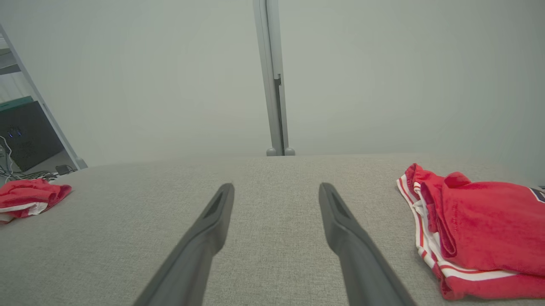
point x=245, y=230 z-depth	281 mm
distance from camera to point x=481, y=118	636 mm
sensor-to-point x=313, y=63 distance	644 mm
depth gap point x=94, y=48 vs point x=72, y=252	443 mm
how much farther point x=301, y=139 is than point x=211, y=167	319 mm
